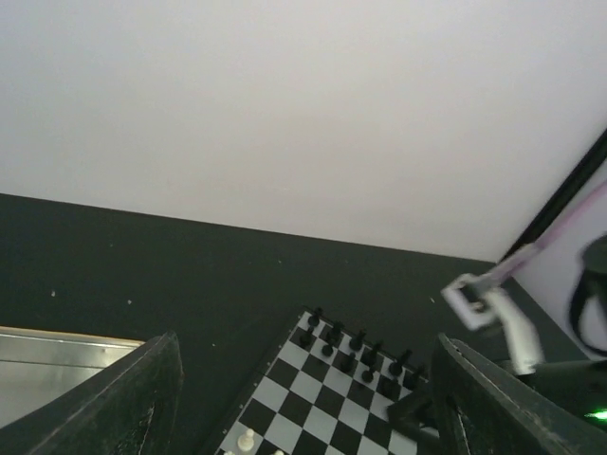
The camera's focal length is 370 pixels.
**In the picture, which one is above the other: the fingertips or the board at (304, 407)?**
The fingertips appear above the board at (304, 407) in the picture.

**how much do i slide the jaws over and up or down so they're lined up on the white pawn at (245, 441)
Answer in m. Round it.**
Correction is 0.06 meters to the left and 0.27 meters down.

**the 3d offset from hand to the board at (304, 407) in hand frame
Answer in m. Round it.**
Go 0.00 meters to the left, 0.29 meters down and 0.22 meters forward.

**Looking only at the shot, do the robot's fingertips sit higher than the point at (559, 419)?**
Yes.

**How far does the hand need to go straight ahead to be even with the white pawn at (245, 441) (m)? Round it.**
0.16 meters in the pointing direction.

